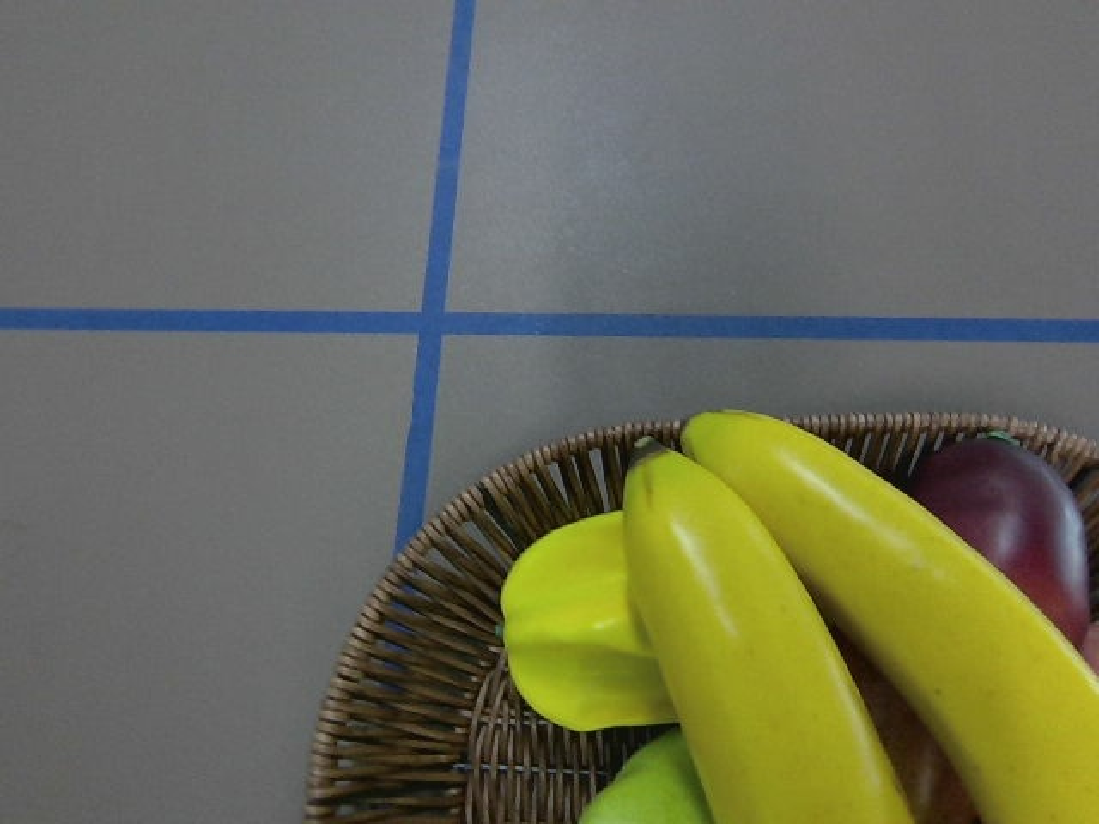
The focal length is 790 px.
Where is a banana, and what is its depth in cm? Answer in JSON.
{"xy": [1005, 694], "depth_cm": 16.4}
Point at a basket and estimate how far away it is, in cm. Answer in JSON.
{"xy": [430, 737], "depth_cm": 27.2}
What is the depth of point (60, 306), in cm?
34.7
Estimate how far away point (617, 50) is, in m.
0.372
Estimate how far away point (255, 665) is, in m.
0.297
